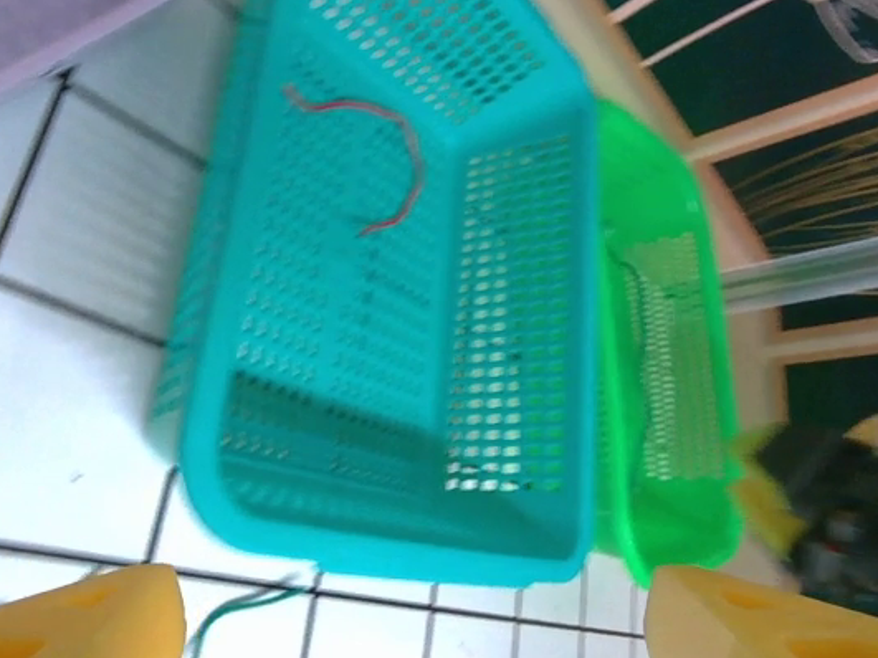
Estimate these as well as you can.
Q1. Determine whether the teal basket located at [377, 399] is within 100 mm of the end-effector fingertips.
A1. no

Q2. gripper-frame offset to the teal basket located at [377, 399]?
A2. 20 mm to the left, 132 mm down, 285 mm forward

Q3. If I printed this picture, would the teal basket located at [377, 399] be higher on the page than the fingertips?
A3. yes

